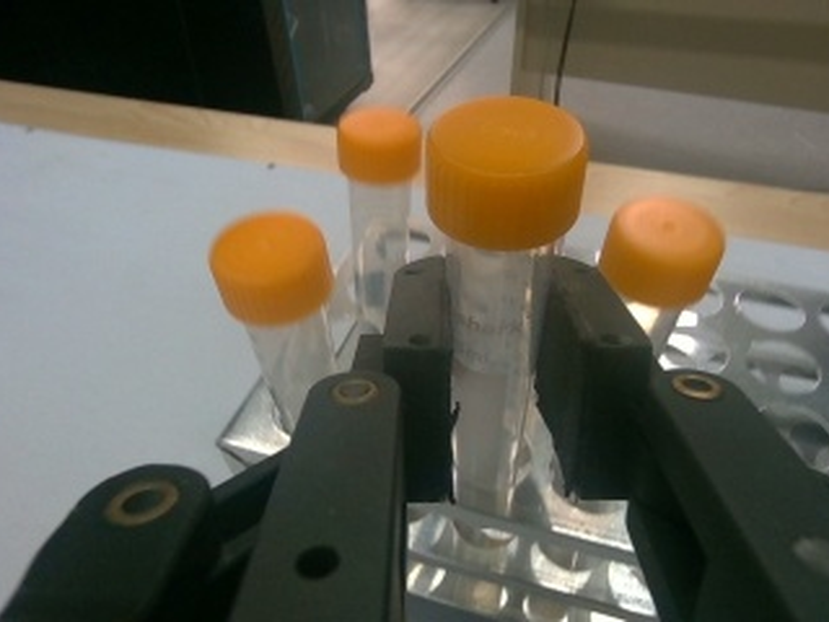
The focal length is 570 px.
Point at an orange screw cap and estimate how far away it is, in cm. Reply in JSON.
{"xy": [664, 237], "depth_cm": 10.3}
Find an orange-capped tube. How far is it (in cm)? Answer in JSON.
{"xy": [268, 252], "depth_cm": 10.0}
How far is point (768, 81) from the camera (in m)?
1.249
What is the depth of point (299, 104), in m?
1.542
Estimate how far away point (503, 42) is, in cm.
258.8
